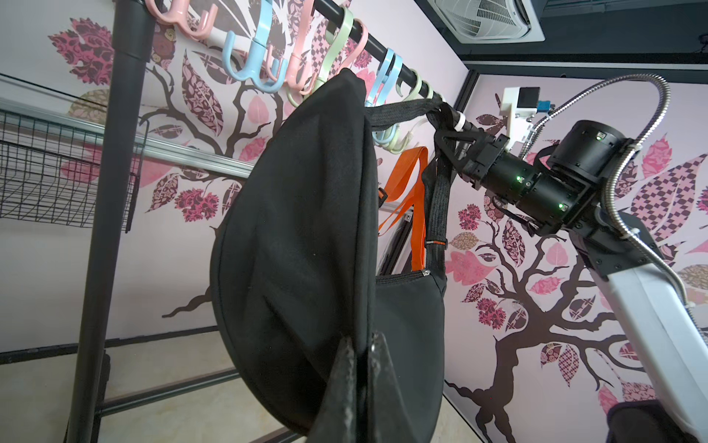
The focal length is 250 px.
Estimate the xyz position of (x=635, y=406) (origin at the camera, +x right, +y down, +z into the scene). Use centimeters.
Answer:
(38.1, 24.9, 33.8)

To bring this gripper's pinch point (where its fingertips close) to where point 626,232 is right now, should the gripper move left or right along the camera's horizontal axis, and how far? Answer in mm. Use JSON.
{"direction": "right", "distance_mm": 305}

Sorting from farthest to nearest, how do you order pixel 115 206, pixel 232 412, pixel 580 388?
pixel 580 388 > pixel 232 412 > pixel 115 206

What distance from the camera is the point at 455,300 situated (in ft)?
2.824

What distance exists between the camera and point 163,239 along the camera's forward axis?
55.4 cm

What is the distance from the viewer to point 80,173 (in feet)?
1.414

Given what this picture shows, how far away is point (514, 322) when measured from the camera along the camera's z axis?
732 millimetres

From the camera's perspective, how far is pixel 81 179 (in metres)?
0.436

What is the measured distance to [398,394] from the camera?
67 millimetres

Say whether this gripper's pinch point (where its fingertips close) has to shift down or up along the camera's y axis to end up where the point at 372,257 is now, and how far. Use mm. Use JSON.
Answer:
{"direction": "up", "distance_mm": 35}

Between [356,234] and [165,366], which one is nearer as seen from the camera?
[356,234]

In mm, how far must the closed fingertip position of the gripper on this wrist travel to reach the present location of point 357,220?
48

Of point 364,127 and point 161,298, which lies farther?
point 161,298

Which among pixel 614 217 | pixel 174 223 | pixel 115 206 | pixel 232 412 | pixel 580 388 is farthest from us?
pixel 580 388

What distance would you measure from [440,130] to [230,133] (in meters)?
0.440

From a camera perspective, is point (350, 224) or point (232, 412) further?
point (232, 412)

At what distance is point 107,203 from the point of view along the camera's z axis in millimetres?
246

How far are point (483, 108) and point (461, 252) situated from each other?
1.586ft

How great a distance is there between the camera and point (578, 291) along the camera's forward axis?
0.639m

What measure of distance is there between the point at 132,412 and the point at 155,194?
37.5 centimetres

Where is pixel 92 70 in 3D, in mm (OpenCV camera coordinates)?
(-420, -211, 393)

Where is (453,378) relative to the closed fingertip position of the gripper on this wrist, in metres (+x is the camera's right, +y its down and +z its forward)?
(0.326, 0.475, 0.741)

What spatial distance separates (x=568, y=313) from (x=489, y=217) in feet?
1.007

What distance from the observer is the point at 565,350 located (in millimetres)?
643

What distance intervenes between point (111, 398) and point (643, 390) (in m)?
1.077

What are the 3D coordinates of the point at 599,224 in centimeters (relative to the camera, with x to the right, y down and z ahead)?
(29.0, 1.3, 29.5)

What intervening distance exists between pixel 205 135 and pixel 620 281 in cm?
70.6
